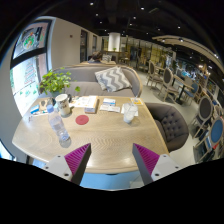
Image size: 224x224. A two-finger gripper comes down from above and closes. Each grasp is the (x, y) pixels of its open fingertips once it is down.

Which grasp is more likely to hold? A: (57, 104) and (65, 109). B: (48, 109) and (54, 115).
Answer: B

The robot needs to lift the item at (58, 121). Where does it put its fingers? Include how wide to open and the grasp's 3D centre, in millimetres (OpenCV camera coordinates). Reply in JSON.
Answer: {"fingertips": [[46, 116], [57, 108]], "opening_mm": 66, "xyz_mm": [-255, 3, 304]}

